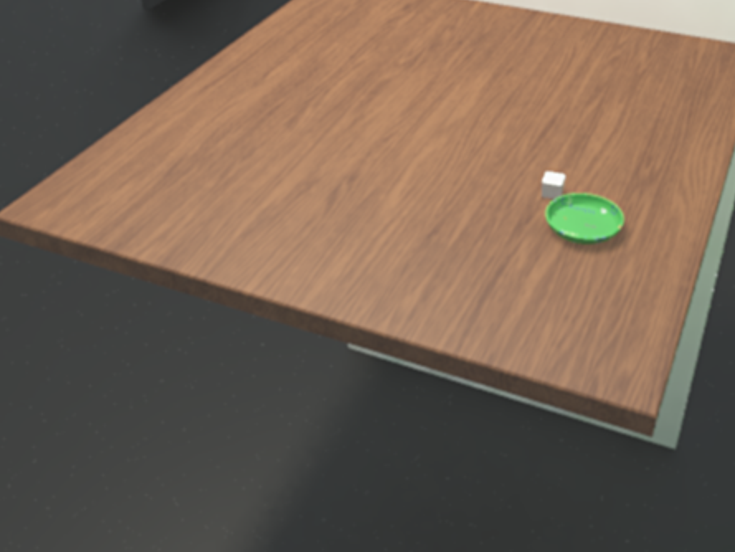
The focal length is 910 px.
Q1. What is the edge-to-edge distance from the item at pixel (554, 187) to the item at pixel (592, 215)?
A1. 1.2 centimeters

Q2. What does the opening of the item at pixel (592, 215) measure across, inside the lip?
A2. 8.3 centimeters

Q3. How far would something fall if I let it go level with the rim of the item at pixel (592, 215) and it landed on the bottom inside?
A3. 1.2 centimeters

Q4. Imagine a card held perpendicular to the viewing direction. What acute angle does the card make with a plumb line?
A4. 40°

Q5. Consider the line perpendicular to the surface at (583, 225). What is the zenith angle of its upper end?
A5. 0°

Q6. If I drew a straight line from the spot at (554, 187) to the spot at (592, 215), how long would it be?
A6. 5.7 centimeters

